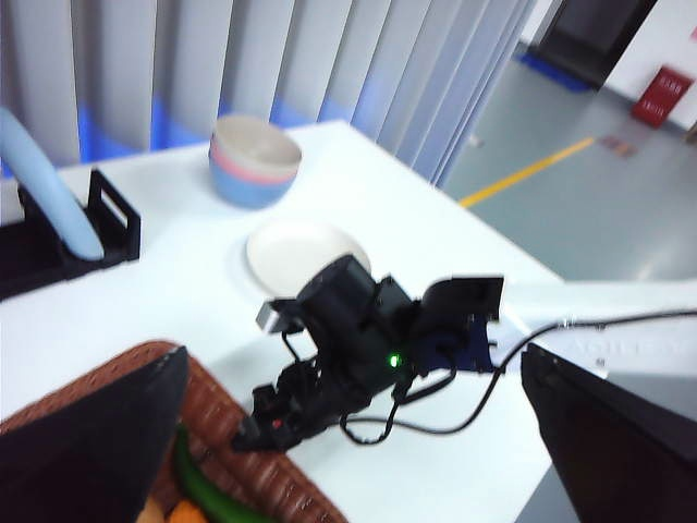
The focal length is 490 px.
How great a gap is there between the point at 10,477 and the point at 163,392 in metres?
0.042

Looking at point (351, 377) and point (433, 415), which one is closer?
point (351, 377)

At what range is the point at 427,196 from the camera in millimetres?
1068

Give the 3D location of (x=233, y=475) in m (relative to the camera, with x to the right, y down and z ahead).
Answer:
(-0.121, 0.210, 0.488)

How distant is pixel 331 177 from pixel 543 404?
911 mm

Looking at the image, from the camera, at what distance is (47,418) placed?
0.091m

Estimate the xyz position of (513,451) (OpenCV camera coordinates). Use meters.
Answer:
(0.203, 0.245, 0.643)

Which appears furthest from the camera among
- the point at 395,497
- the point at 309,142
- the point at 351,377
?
the point at 309,142

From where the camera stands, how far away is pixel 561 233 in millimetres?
2729

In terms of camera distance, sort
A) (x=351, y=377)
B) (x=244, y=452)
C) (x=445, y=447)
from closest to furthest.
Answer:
(x=351, y=377) < (x=244, y=452) < (x=445, y=447)

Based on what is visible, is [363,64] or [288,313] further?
[363,64]

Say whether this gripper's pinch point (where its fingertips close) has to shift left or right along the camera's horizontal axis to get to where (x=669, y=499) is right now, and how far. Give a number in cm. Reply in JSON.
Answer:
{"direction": "right", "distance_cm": 5.1}

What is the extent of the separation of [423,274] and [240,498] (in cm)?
49.2

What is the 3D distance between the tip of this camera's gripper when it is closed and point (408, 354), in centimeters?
26.8

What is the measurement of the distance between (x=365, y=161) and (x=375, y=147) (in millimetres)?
84

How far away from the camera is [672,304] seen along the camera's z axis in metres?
0.366

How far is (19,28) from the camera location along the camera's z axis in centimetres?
62.4

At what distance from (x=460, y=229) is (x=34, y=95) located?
2.480ft

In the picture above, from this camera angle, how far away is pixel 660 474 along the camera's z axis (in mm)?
82

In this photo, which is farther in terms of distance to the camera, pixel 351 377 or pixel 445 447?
pixel 445 447

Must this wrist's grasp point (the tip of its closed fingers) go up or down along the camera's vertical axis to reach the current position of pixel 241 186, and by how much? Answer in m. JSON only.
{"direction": "up", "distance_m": 0.146}

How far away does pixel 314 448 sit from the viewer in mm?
559

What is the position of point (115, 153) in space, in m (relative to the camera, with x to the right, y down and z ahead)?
(-0.414, -0.188, 0.855)

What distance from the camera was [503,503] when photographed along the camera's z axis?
0.584 m

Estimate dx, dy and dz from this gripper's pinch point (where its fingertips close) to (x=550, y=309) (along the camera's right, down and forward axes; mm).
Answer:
(142, 8, 231)

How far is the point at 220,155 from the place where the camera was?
757 mm

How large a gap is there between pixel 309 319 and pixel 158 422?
0.290 meters
